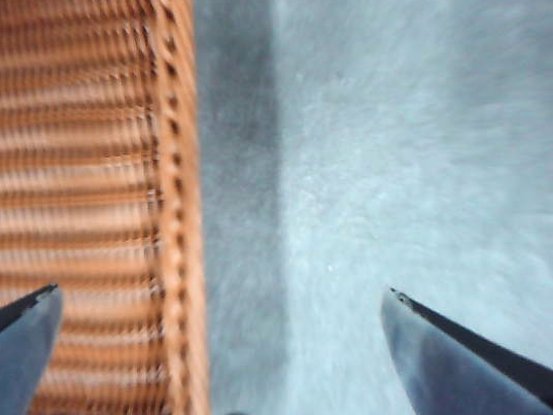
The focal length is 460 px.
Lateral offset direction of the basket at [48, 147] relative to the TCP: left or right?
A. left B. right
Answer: A. left
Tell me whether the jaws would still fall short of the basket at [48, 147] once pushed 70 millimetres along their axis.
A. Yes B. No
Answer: A. Yes
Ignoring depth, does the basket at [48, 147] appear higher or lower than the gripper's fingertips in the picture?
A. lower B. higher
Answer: B. higher
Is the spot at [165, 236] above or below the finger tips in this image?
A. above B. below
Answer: A. above
